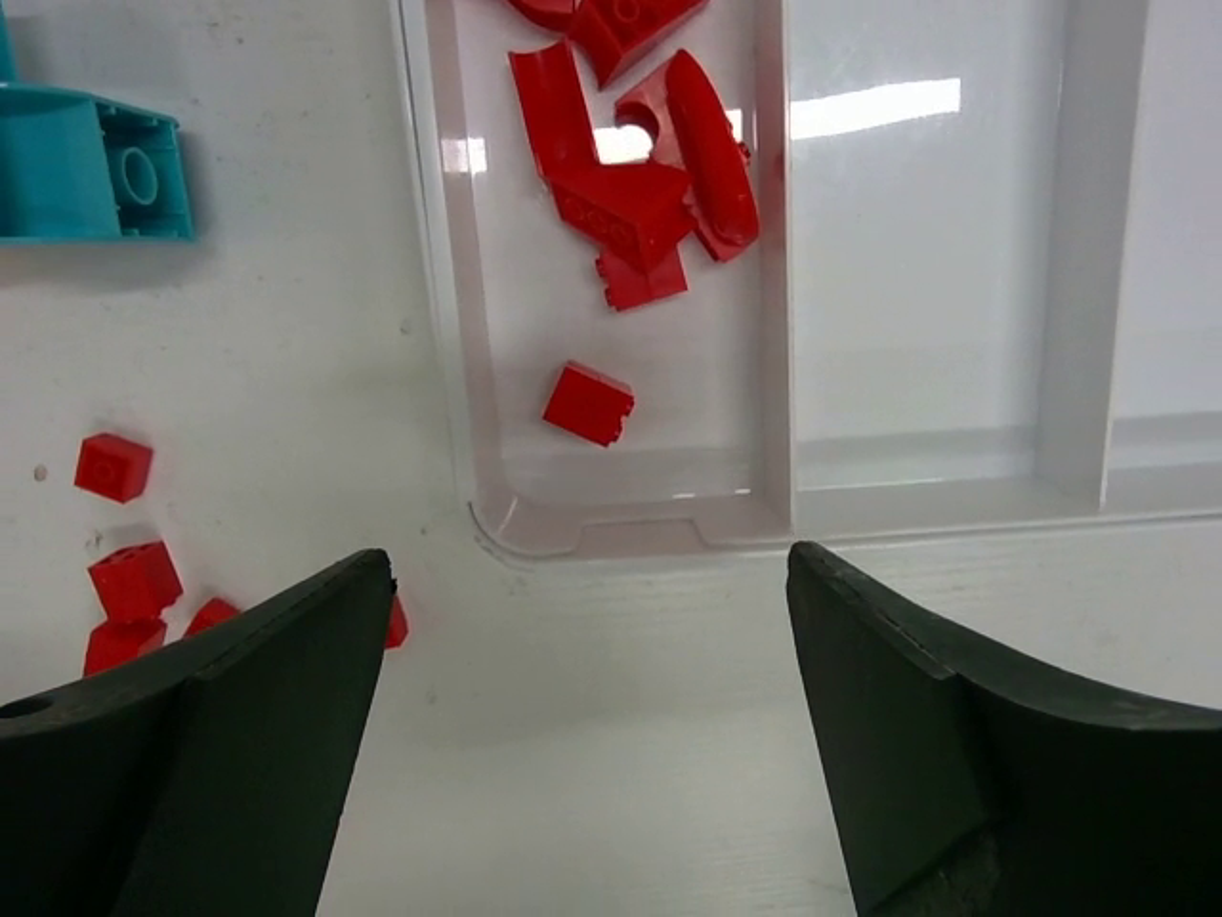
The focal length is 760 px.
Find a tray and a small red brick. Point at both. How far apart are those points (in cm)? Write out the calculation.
Tray: at (913, 363), depth ≈ 21.3 cm
Small red brick: at (111, 467), depth ≈ 22.5 cm
Gap in the image plane ≈ 23.8 cm
Depth gap = 22.5 − 21.3 = 1.2 cm
Distance = √(gap in the image plane² + depth gap²) = √(23.8² + 1.2²) = 23.8 cm
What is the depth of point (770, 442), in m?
0.212
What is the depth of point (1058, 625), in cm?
24.5
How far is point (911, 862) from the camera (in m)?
0.088
